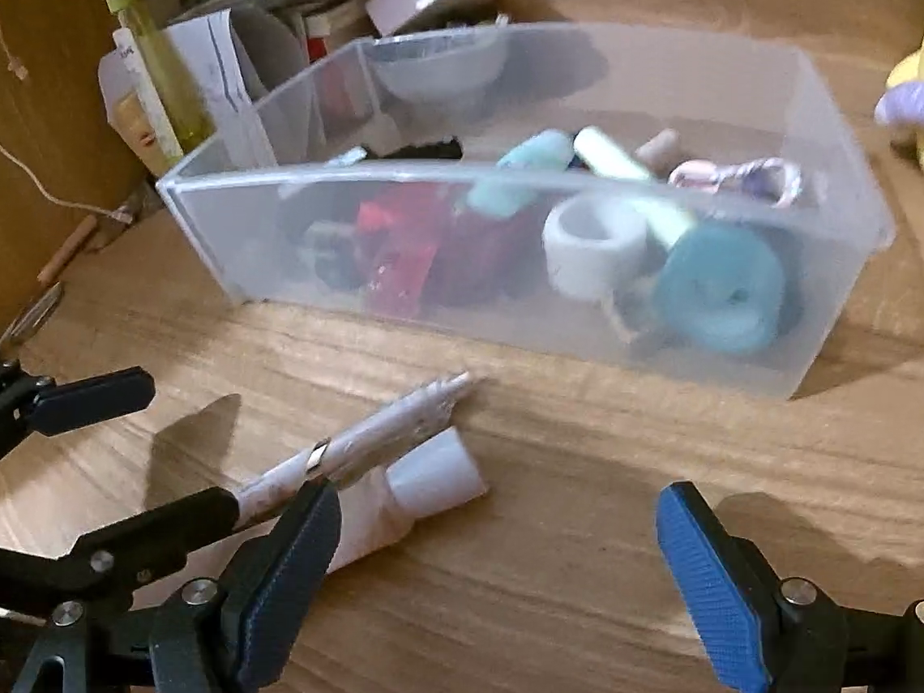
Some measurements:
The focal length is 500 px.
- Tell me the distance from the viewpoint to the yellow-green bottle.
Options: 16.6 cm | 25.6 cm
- 25.6 cm
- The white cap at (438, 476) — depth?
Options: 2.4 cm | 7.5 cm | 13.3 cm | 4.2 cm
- 13.3 cm
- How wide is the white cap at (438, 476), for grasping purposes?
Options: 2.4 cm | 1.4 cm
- 2.4 cm
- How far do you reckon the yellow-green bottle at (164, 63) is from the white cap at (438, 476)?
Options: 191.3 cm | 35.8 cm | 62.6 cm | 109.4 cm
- 35.8 cm
